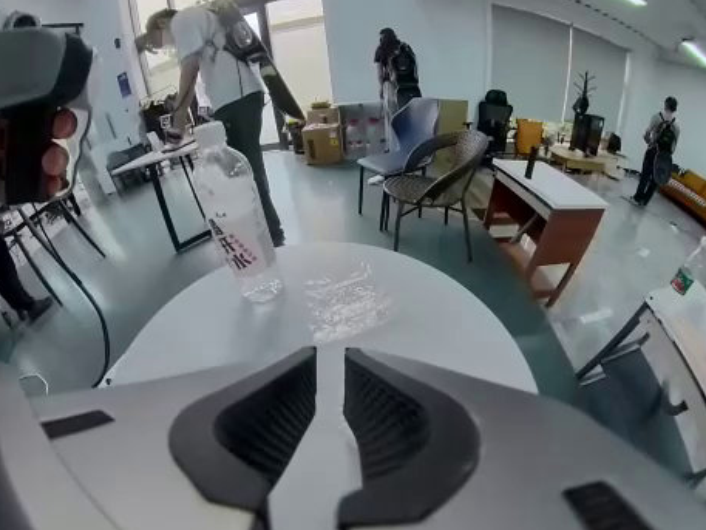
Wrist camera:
The depth at the bottle located at (223, 175) is 22 centimeters.
The bottle located at (223, 175) has a width of 6 centimeters.
